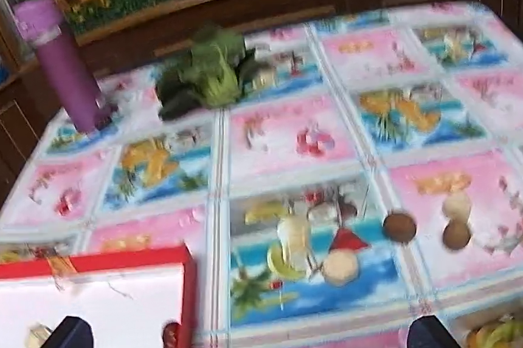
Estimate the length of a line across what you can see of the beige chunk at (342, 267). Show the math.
True size ≈ 2.5 cm
Edge pixels: (321, 267), (358, 267)
Size in pixels = 358 − 321 = 37 px
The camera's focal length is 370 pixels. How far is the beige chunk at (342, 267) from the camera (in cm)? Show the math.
Depth = focal length × true size ÷ size in pixels = 370 × 2.5 ÷ 37 = 25.0 cm
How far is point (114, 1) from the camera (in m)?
1.092
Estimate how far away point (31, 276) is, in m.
0.298
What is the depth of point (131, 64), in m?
1.196
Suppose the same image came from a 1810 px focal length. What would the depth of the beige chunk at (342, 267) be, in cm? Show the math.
Depth = focal length × true size ÷ size in pixels = 1810 × 2.5 ÷ 37 = 122.3 cm
